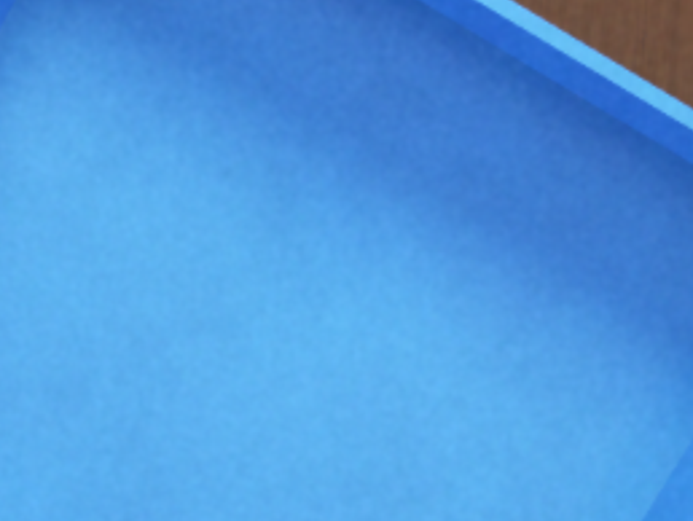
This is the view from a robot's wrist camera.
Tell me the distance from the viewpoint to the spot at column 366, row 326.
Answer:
39.0 centimeters
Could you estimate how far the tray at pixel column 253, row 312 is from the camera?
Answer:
38.9 centimeters
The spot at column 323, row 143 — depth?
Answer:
38.5 centimeters
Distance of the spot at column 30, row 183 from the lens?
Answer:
38.3 centimeters
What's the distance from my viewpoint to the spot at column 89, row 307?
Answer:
38.7 centimeters
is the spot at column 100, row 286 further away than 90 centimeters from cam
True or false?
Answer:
false
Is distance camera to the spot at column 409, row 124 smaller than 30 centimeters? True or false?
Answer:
false
